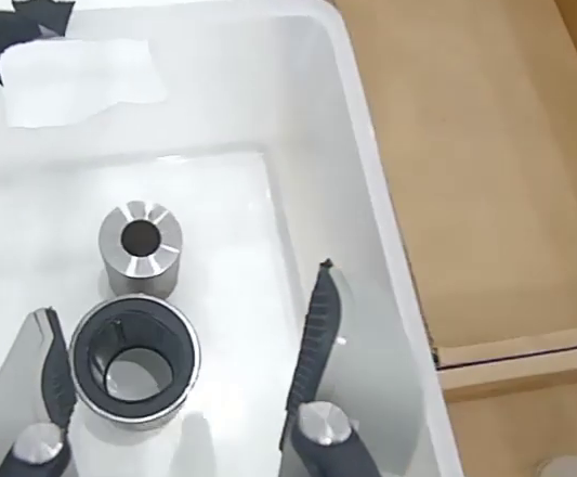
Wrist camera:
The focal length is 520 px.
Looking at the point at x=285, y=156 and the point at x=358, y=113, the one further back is the point at x=285, y=156.
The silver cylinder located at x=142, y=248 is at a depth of 9 inches.
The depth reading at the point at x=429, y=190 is 13 inches.
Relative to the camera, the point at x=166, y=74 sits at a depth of 10 inches.
